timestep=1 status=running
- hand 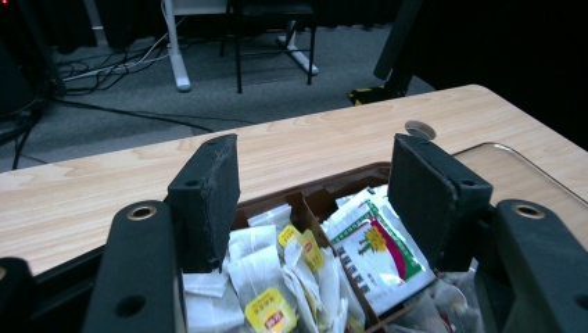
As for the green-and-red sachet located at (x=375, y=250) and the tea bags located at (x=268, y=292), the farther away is the green-and-red sachet.
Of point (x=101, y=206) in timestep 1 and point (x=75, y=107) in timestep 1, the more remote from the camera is point (x=75, y=107) in timestep 1.
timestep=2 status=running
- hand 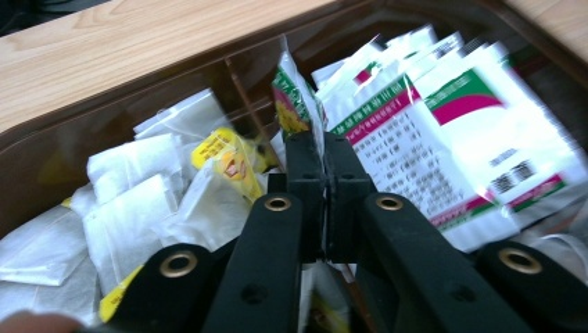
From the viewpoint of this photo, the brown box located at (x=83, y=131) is 13.0 centimetres away.
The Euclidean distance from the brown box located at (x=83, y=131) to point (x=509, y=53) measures 19.9 centimetres.
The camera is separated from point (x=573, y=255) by 9.1 centimetres.
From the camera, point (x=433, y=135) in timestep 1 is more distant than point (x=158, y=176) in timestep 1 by 12.2 centimetres.
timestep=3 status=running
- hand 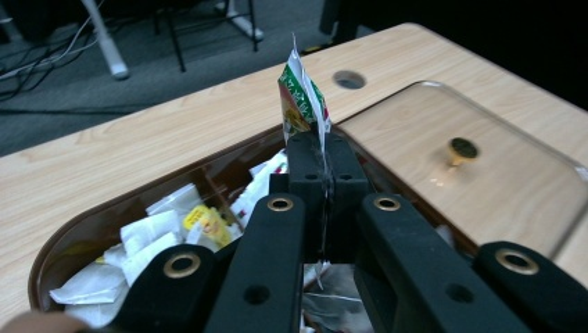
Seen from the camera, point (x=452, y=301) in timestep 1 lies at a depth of 22.2 centimetres.
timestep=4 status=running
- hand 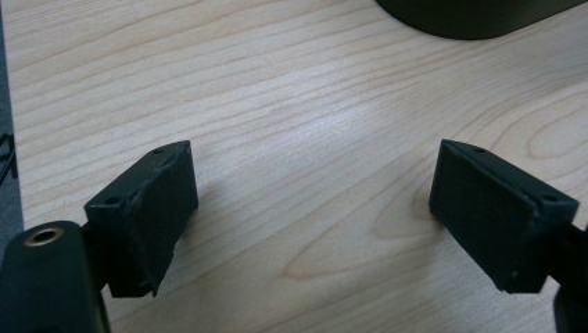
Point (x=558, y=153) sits 11.1 centimetres from the camera.
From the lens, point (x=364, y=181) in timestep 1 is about 31.2 centimetres away.
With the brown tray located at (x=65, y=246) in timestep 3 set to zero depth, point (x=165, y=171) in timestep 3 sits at 11.3 centimetres.
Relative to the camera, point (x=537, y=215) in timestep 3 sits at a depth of 31.1 centimetres.
